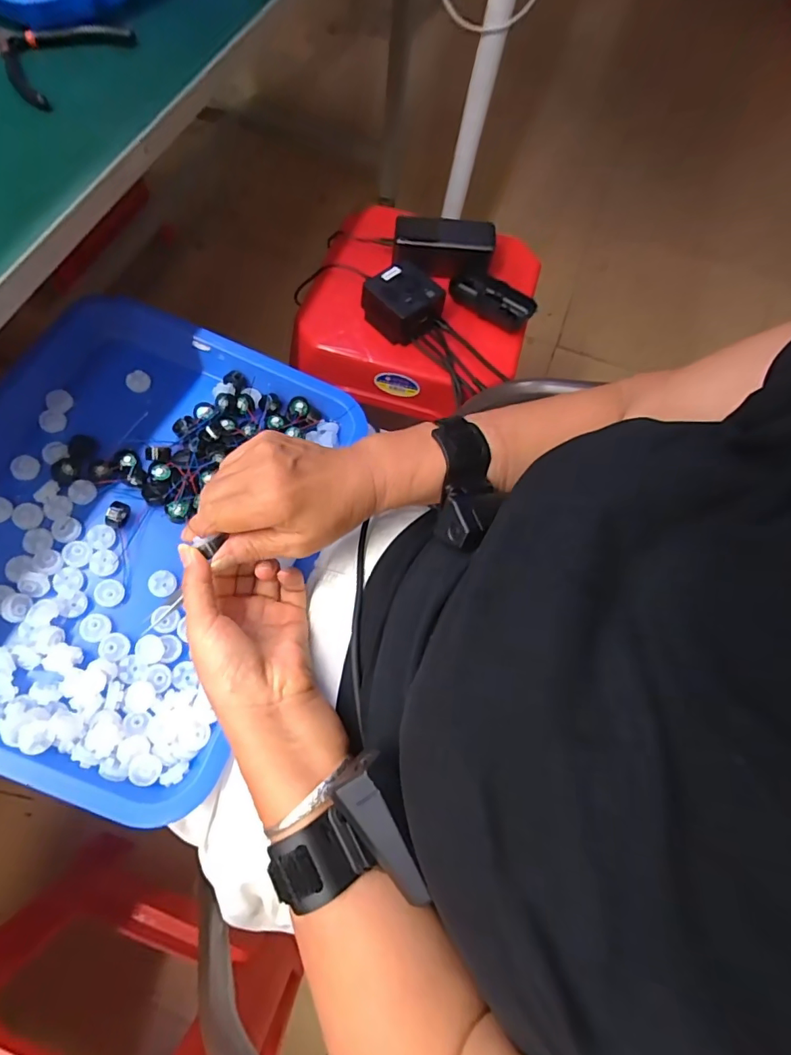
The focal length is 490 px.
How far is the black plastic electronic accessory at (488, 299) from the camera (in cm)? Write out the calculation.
Endpoints: (452, 279), (528, 321)
Physical size ≈ 10.9 cm
Size in the image = √((528 − 452)² + (321 − 279)²) = 87 px
Distance from the camera = focal length × physical size ÷ size in the image = 490 × 10.9 ÷ 87 = 61.4 cm
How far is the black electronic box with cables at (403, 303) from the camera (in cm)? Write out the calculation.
Endpoints: (374, 275), (429, 330)
Physical size ≈ 9.4 cm
Size in the image = √((429 − 374)² + (330 − 275)²) = 78 px
Distance from the camera = focal length × physical size ÷ size in the image = 490 × 9.4 ÷ 78 = 59.1 cm
